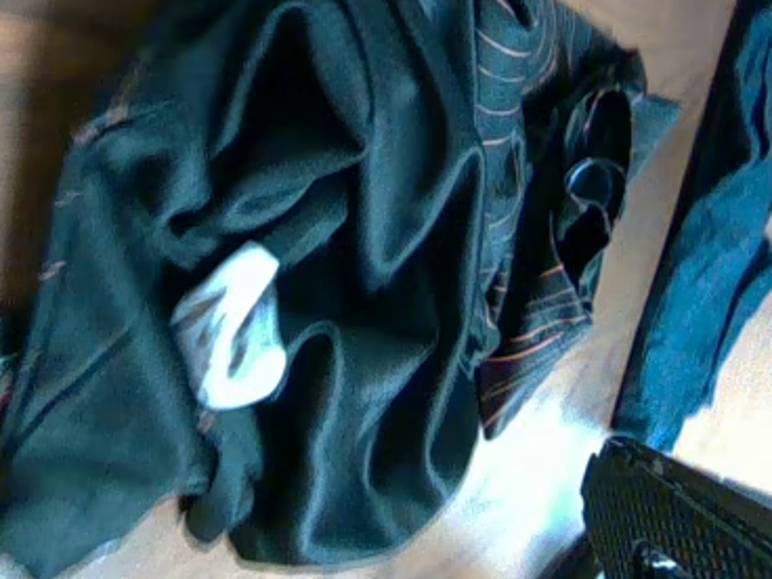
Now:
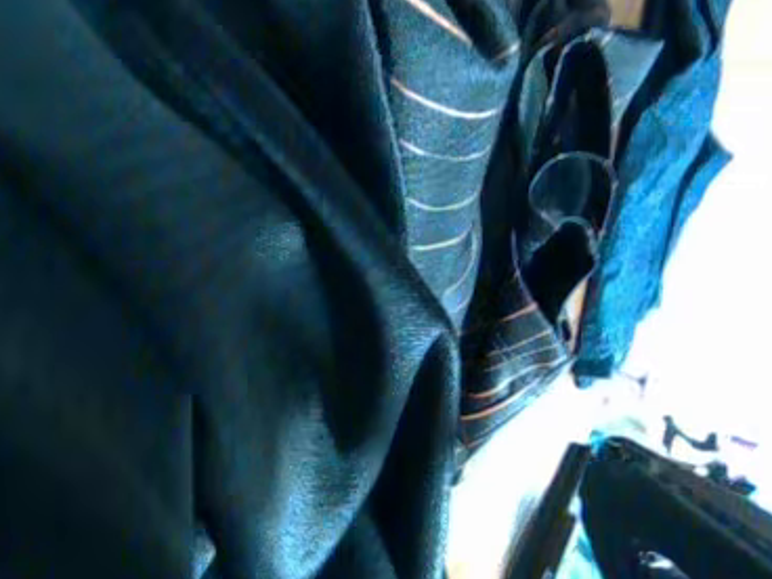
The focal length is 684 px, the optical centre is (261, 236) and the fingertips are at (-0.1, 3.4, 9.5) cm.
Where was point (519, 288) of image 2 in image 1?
[551, 252]
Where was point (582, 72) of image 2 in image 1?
[613, 112]
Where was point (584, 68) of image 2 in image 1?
[614, 108]
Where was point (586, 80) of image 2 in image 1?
[614, 121]
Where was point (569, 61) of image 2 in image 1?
[603, 102]
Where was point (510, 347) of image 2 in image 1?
[542, 299]
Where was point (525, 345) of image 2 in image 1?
[553, 299]
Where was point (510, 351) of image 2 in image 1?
[542, 303]
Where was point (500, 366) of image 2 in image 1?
[533, 315]
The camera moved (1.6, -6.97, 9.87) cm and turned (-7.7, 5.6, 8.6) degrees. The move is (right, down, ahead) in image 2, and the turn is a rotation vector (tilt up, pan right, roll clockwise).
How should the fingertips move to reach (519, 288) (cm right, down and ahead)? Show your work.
Same point in image 1: (551, 252)
Lens distortion: small
Corrected for the turn = (551, 252) rotated by (7.7, -5.6, -8.6) degrees = (470, 123)
Shift in y = 123 − 288 = -165 px
Pixels from centre = 123 − 236 = -113 px
Depth = (focal length × move down − pixels from centre × move ahead) / shift = (684 × (-6.97) − (-113) × 9.87) / (-165) = (-4767.48 − (-1115.31)) / (-165) = -3652.17 / (-165) = 22.1 cm
Right of the camera = (x − centre x) × depth / focal length = (519 − 261) × 22.1 / 684 = 8.3 cm
Down from the camera = (y − centre y) × depth / focal length = (288 − 236) × 22.1 / 684 = 1.7 cm
Offset = (right, down, depth) − fingertips = (8.3, 1.7, 22.1) − (-0.1, 3.4, 9.5) = (8.4, -1.7, 12.6) cm
Would closing now pinch that exact spot? no
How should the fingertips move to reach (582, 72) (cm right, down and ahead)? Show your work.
Same point in image 1: (613, 112)
Lens distortion: small
Corrected for the turn = (613, 112) rotated by (7.7, -5.6, -8.6) degrees = (515, -25)
Shift in y = -25 − 72 = -97 px
Pixels from centre = -25 − 236 = -261 px
Depth = (focal length × move down − pixels from centre × move ahead) / shift = (684 × (-6.97) − (-261) × 9.87) / (-97) = (-4767.48 − (-2576.07)) / (-97) = -2191.41 / (-97) = 22.6 cm
Right of the camera = (x − centre x) × depth / focal length = (582 − 261) × 22.6 / 684 = 10.6 cm
Down from the camera = (y − centre y) × depth / focal length = (72 − 236) × 22.6 / 684 = -5.4 cm
Offset = (right, down, depth) − fingertips = (10.6, -5.4, 22.6) − (-0.1, 3.4, 9.5) = (10.7, -8.8, 13.1) cm
Would closing now pinch that exact spot? no
